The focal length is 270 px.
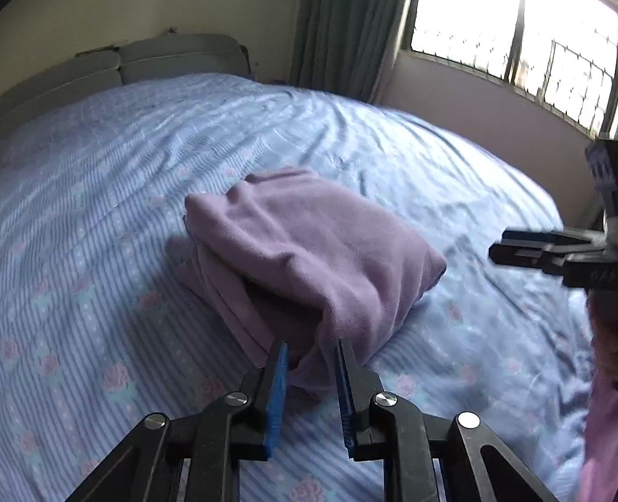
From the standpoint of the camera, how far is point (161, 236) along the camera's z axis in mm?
227

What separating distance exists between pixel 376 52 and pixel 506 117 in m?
0.974

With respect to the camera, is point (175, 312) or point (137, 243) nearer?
point (175, 312)

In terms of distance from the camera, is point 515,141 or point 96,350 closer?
point 96,350

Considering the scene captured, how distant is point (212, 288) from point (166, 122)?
0.581 m

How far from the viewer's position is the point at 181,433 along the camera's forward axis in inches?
2.31

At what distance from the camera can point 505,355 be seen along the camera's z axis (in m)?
0.201

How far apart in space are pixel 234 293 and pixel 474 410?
0.653 ft

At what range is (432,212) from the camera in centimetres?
35.7

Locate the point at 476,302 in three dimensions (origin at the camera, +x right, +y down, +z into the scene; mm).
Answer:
(177, 51, 246)

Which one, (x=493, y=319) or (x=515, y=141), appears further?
(x=515, y=141)

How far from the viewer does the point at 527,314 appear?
24.7 cm

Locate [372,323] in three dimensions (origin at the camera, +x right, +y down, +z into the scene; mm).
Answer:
(33, 37, 136)

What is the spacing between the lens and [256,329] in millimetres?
142

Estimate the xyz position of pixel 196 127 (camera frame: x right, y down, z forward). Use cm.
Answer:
(-23.5, -26.6, 50.1)

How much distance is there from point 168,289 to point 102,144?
499 millimetres

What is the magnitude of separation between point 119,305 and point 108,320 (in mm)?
16

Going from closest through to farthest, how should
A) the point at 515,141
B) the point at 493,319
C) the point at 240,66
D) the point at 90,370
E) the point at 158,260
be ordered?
the point at 90,370
the point at 158,260
the point at 493,319
the point at 515,141
the point at 240,66

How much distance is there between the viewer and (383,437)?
0.195 ft

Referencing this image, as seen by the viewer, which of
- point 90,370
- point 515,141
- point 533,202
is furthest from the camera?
point 515,141

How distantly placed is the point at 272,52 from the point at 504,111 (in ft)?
6.211

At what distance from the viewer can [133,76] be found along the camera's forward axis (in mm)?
1096

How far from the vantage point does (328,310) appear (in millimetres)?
127
